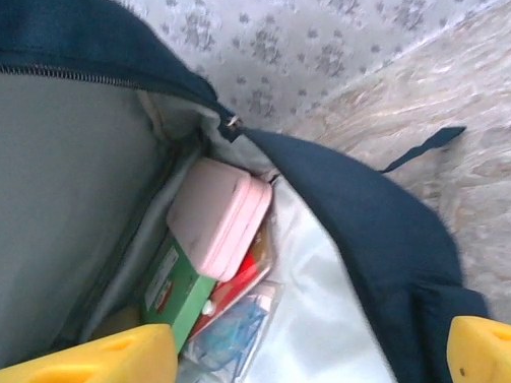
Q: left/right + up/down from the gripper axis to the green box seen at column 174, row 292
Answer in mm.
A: 112 to the left / 149 down
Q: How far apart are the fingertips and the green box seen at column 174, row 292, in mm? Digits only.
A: 271
